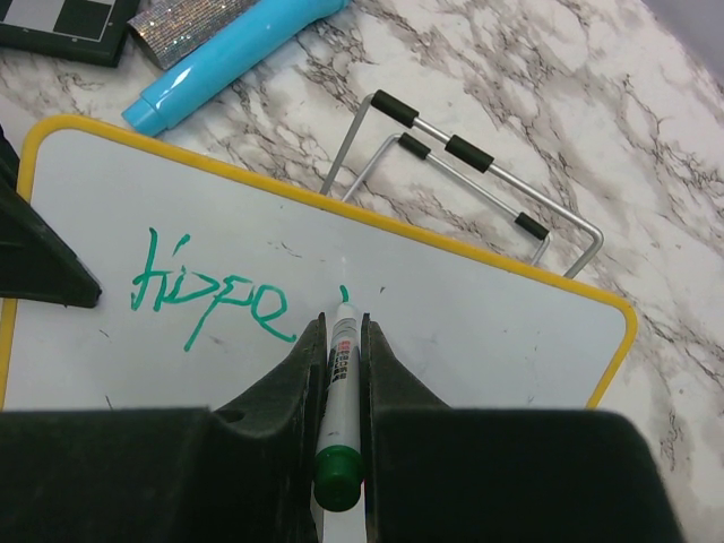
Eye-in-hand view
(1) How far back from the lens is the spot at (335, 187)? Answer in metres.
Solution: 0.349m
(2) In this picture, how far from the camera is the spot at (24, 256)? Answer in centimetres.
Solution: 18.2cm
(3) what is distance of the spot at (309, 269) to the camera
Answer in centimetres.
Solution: 20.3cm
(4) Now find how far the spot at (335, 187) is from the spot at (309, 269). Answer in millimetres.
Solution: 160mm
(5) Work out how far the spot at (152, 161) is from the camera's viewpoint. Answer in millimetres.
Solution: 184mm
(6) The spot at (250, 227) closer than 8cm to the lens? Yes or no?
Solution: no
